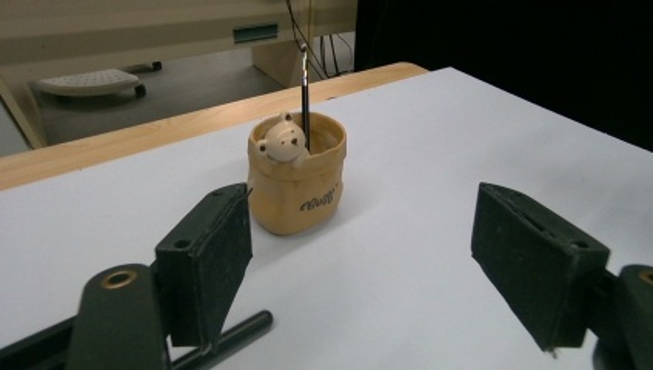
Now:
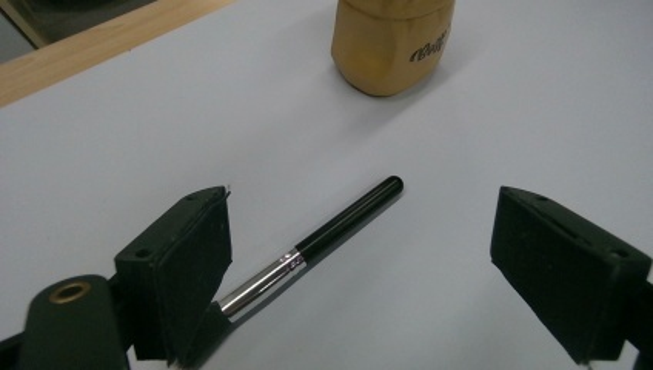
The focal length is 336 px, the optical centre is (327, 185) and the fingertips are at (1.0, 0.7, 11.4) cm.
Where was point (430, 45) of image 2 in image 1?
[317, 199]
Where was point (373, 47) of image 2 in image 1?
[269, 197]
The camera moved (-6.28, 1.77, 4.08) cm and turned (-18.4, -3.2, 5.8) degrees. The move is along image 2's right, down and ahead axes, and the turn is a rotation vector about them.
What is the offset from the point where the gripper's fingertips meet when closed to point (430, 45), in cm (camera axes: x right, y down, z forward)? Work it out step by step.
Match in image 1: (317, 199)
Lens distortion: small
Corrected for the turn = (317, 199) rotated by (18.4, 3.2, -5.8) degrees = (332, 89)
Disparity in x = 332 - 430 = -98 px
Pixels from centre = 332 - 327 = 5 px
Depth = (focal length × move right - pixels from centre × move ahead) / disparity = (336 × (-6.28) - 5 × 4.08) / (-98) = (-2110.08 - 20.4) / (-98) = -2130.48 / (-98) = 21.7 cm
Right of the camera = (x - centre x) × depth / focal length = (430 - 327) × 21.7 / 336 = 6.7 cm
Down from the camera = (y - centre y) × depth / focal length = (45 - 185) × 21.7 / 336 = -9.0 cm
From the fingertips = (right, down, depth) - fingertips = (6.7, -9.0, 21.7) - (1.0, 0.7, 11.4) = (5.7, -9.7, 10.3) cm
Is that point where the fingertips would close? no
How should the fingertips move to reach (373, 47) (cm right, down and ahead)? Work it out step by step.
Match in image 1: (269, 197)
Lens distortion: small
Corrected for the turn = (269, 197) rotated by (18.4, 3.2, -5.8) degrees = (282, 92)
Disparity in x = 282 - 373 = -91 px
Pixels from centre = 282 - 327 = -45 px
Depth = (focal length × move right - pixels from centre × move ahead) / disparity = (336 × (-6.28) - (-45) × 4.08) / (-91) = (-2110.08 - (-183.6)) / (-91) = -1926.48 / (-91) = 21.2 cm
Right of the camera = (x - centre x) × depth / focal length = (373 - 327) × 21.2 / 336 = 2.9 cm
Down from the camera = (y - centre y) × depth / focal length = (47 - 185) × 21.2 / 336 = -8.7 cm
From the fingertips = (right, down, depth) - fingertips = (2.9, -8.7, 21.2) - (1.0, 0.7, 11.4) = (1.9, -9.4, 9.8) cm
Is that point where the fingertips would close? no
